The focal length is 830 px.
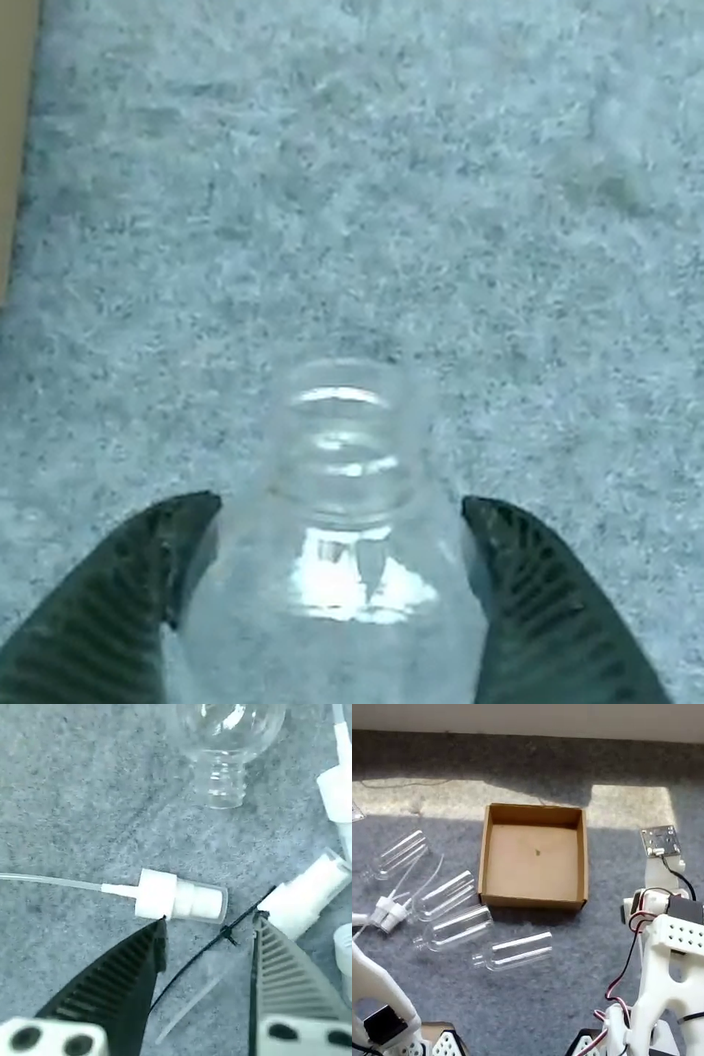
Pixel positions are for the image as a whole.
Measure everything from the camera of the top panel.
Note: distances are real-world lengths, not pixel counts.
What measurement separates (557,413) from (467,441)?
2.1cm

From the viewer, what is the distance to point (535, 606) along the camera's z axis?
0.096m

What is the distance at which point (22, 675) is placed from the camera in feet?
0.266

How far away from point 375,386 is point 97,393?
59mm

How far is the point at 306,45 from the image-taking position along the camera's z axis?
6.98 inches

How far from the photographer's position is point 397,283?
0.596 ft

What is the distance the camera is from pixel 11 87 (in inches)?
6.11

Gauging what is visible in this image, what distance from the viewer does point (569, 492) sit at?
188 millimetres

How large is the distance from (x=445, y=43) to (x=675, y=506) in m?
0.116

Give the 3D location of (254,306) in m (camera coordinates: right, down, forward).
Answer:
(-0.021, -0.010, 0.179)

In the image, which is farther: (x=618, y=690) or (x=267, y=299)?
(x=267, y=299)

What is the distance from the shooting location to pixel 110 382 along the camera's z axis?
0.177 metres

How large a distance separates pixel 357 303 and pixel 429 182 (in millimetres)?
30

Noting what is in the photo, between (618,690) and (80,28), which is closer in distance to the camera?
(618,690)

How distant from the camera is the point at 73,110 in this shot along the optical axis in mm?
174

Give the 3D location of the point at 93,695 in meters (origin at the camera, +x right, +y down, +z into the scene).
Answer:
(-0.025, 0.033, 0.082)

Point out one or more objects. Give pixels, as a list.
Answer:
- bottle (343,441)
